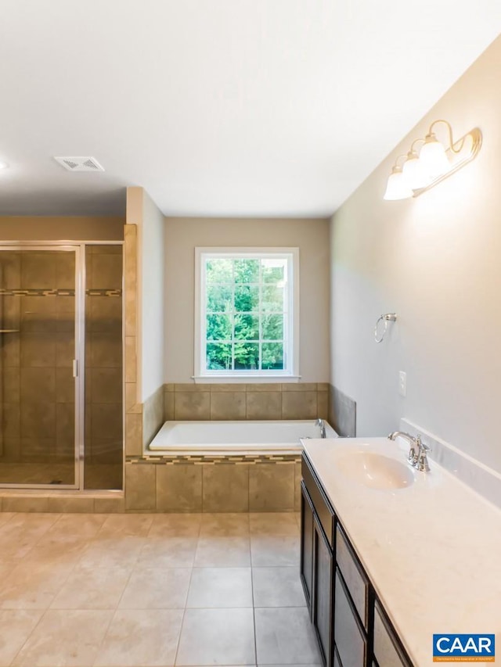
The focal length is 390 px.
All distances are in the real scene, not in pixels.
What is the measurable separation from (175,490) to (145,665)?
133 centimetres

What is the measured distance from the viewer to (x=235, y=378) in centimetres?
374

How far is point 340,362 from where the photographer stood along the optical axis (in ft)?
11.1

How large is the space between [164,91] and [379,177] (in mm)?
1429

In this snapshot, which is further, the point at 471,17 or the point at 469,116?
the point at 469,116

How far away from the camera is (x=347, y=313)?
3148mm

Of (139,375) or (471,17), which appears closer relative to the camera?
(471,17)

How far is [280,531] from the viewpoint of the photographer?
2.65 metres

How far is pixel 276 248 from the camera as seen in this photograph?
374 cm

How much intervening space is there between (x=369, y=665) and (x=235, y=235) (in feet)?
10.8

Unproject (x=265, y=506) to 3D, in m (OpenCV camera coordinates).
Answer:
(0.12, 1.31, 2.91)

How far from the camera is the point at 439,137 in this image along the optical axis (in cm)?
174

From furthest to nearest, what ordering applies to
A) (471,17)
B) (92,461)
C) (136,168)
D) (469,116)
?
(92,461)
(136,168)
(469,116)
(471,17)

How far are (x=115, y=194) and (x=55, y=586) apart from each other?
267 cm

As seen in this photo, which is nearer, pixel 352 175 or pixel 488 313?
pixel 488 313

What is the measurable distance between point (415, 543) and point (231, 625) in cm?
119

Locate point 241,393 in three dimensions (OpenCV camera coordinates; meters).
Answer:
(-0.09, 0.58, 3.73)

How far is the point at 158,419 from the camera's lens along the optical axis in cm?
345

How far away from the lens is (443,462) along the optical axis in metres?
1.66

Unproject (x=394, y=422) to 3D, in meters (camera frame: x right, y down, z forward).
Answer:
(0.83, 0.51, 2.22)

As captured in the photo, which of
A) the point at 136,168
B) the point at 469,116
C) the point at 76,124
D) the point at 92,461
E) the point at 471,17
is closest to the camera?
the point at 471,17

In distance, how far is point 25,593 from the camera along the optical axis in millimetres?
2025

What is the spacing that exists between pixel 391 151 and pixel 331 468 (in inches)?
71.7
